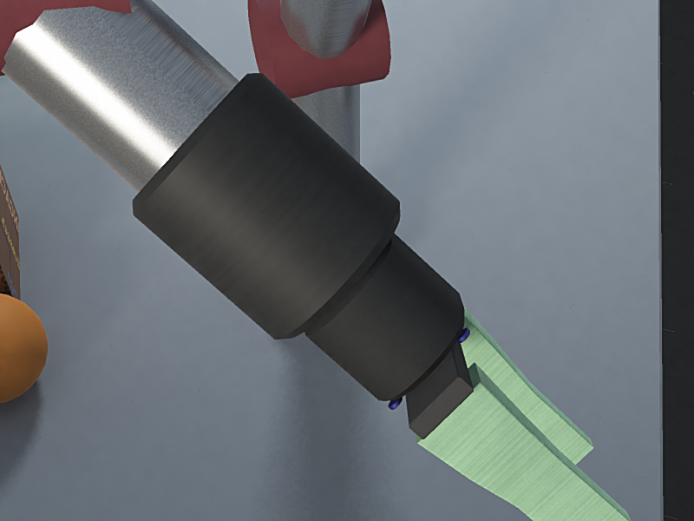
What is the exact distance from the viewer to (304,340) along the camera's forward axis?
0.700 metres

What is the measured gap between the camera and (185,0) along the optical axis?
932mm

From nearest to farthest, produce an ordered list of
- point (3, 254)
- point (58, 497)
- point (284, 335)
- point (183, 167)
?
1. point (183, 167)
2. point (284, 335)
3. point (58, 497)
4. point (3, 254)

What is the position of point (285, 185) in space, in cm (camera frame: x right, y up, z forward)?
(-1.7, 2.1, 30.2)

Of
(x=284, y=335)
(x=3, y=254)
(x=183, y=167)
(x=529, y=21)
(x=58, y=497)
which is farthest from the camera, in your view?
(x=529, y=21)

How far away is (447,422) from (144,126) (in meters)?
0.116

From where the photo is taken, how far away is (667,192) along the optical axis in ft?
6.131

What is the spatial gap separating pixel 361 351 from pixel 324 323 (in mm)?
13

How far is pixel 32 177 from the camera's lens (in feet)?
2.615

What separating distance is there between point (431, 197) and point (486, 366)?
1.376ft

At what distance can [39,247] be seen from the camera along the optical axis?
0.753 m

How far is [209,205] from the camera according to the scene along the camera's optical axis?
301 mm

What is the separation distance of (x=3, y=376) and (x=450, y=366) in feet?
1.310

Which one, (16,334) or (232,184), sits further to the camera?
(16,334)

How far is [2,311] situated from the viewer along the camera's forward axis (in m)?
0.642

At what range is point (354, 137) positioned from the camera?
0.628m

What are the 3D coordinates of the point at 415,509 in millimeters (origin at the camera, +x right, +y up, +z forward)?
(38, -140, 622)

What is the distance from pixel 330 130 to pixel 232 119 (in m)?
0.313

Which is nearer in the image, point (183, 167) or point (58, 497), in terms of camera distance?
point (183, 167)

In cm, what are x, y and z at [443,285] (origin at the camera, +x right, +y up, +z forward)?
(2.9, -0.7, 33.3)

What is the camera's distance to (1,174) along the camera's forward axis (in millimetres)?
730

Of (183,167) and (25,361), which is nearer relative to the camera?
(183,167)

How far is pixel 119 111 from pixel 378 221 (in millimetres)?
78
